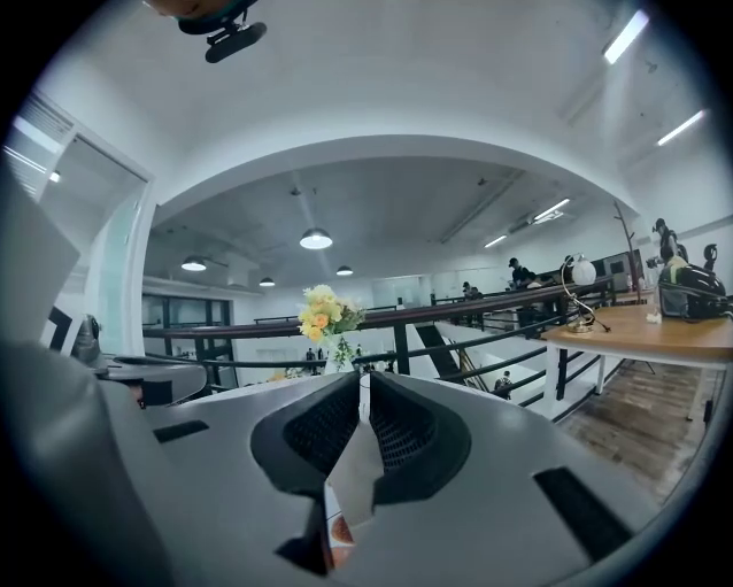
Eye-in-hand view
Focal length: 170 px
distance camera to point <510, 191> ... 282 centimetres.
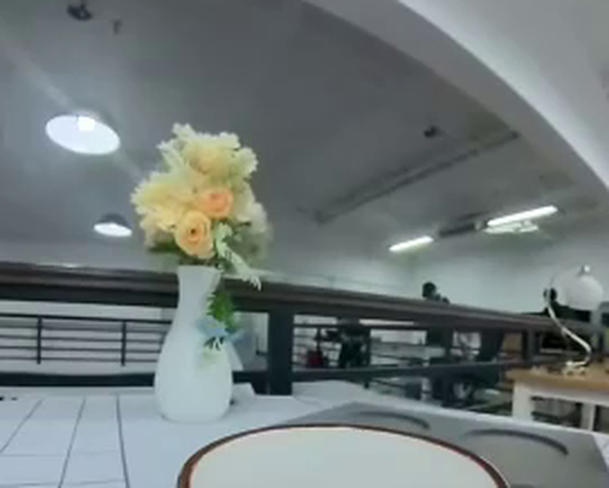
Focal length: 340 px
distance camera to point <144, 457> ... 26 centimetres.
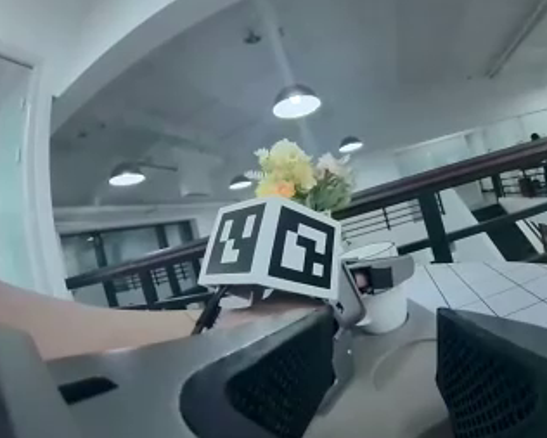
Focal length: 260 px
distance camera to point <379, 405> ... 17 centimetres.
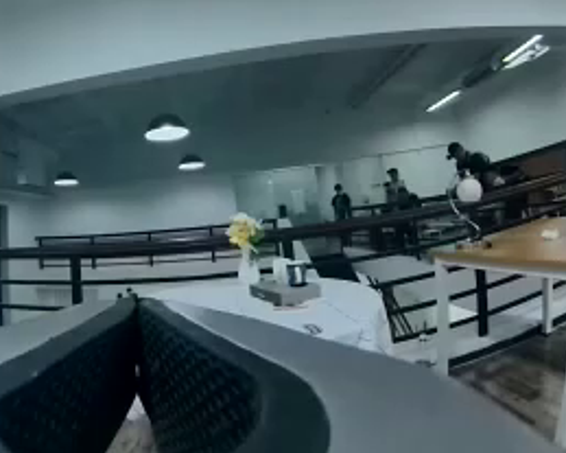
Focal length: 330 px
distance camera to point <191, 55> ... 187 centimetres.
